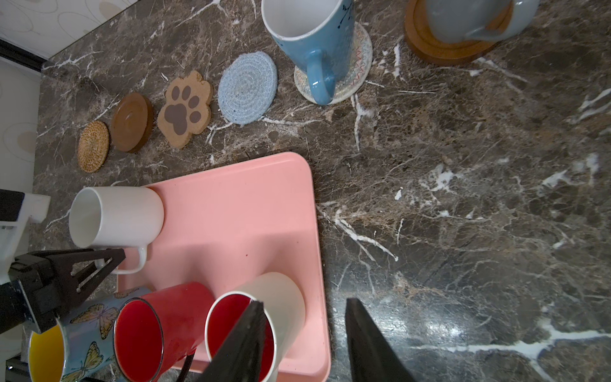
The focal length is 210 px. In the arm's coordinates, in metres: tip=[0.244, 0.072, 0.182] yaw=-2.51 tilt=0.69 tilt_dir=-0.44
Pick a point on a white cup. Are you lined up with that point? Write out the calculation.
White cup: at (116, 215)
Going straight down, the gripper lands at: (356, 252)
Error right in the image ≈ -0.320 m
Error up in the image ≈ 0.044 m
Image right, in the arm's axes = (cos(yaw), sin(yaw)) = (cos(-2.51), sin(-2.51)) = (-0.807, -0.590)
Image up, in the arm's axes = (-sin(yaw), cos(yaw)) = (0.590, -0.807)
Move = error right · image right + error up · image up = -0.320 · (-0.807, -0.590) + 0.044 · (0.590, -0.807) = (0.284, 0.153) m
New position = tip + move = (0.244, 0.072) + (0.284, 0.153) = (0.528, 0.225) m
Distance to move = √(0.284² + 0.153²) = 0.323 m
Lined up (within 0.02 m)? 0.323 ≥ 0.02, so no
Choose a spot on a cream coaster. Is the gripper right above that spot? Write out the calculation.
Cream coaster: at (362, 59)
Going straight down, the gripper lands at: (356, 252)
Error right in the image ≈ 0.017 m
Error up in the image ≈ 0.221 m
Image right, in the arm's axes = (cos(yaw), sin(yaw)) = (cos(-2.51), sin(-2.51)) = (-0.807, -0.590)
Image up, in the arm's axes = (-sin(yaw), cos(yaw)) = (0.590, -0.807)
Move = error right · image right + error up · image up = 0.017 · (-0.807, -0.590) + 0.221 · (0.590, -0.807) = (0.117, -0.188) m
New position = tip + move = (0.244, 0.072) + (0.117, -0.188) = (0.361, -0.116) m
Distance to move = √(0.117² + (-0.188)²) = 0.221 m
Lined up (within 0.02 m)? 0.221 ≥ 0.02, so no
